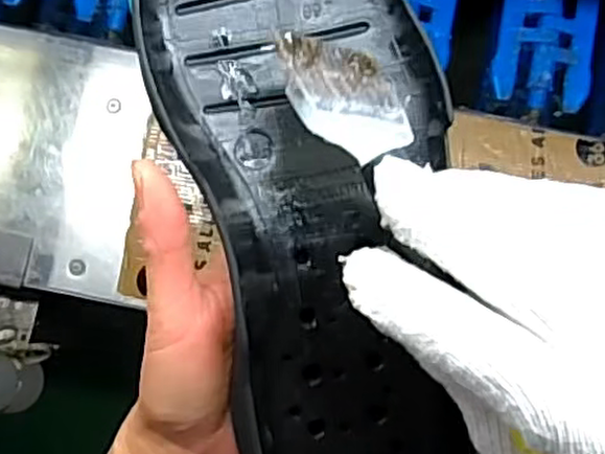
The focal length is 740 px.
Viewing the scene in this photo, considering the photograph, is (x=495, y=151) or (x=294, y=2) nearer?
(x=294, y=2)

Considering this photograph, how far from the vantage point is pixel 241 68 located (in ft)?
0.886

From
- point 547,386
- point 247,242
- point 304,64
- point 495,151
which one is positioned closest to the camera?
point 547,386

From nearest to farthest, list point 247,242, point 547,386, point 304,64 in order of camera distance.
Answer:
1. point 547,386
2. point 304,64
3. point 247,242

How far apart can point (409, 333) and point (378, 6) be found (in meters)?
0.125

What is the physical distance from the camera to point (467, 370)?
0.686 ft

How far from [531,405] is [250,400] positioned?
0.098 meters

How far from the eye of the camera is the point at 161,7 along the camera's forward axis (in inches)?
10.34

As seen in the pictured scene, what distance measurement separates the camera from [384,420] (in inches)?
11.22

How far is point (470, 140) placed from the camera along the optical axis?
2.237 feet

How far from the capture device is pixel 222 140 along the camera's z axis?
26.7 cm

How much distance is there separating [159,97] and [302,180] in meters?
0.059

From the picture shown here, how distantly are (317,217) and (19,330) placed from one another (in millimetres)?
548

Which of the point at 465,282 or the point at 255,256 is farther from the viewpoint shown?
the point at 255,256

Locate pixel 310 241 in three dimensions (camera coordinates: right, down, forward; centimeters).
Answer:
(0.3, 0.5, 27.1)

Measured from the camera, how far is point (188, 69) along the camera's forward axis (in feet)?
0.876

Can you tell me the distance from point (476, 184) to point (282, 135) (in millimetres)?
77

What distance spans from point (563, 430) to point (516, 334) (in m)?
0.028

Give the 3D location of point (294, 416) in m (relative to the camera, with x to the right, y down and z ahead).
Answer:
(-0.003, 0.071, 0.277)

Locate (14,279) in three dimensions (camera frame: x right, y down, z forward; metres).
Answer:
(-0.266, 0.048, 0.679)

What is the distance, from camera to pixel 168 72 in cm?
26.3

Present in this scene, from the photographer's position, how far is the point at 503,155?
0.682m
